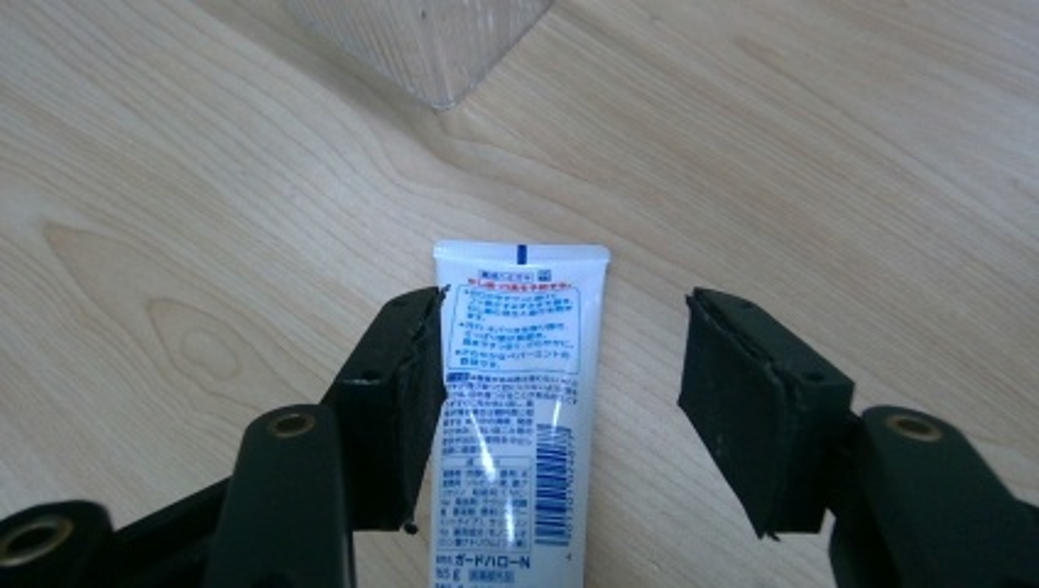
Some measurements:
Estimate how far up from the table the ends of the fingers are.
roughly 0.073 m
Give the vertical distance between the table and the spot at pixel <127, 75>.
roughly 0.000 m
